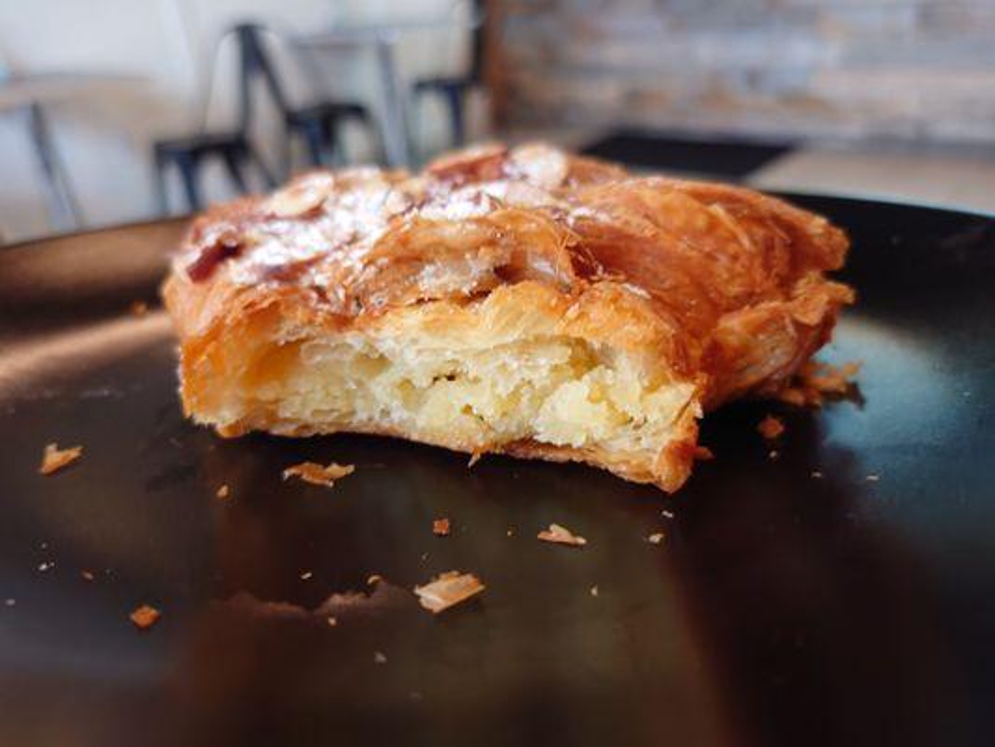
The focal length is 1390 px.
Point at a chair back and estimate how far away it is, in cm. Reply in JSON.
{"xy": [256, 71], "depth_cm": 505.4}
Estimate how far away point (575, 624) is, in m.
1.656
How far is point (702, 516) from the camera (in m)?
1.758
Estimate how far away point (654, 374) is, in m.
1.786
